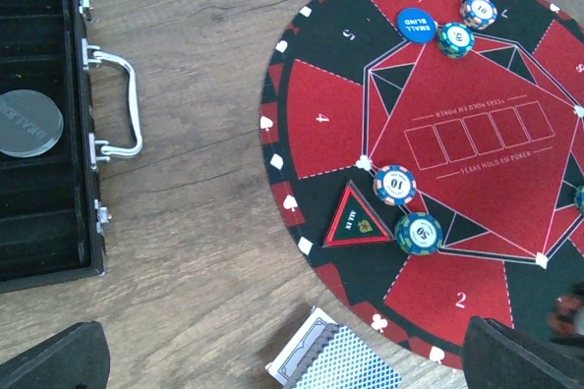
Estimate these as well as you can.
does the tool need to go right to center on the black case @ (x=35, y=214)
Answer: No.
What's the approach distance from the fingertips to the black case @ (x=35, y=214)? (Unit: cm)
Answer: Estimated 19.8 centimetres.
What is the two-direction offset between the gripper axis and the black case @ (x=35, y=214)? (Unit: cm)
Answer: Go 19.6 centimetres left and 6.4 centimetres down.
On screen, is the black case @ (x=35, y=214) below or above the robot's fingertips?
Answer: The black case @ (x=35, y=214) appears above the robot's fingertips in the photo.
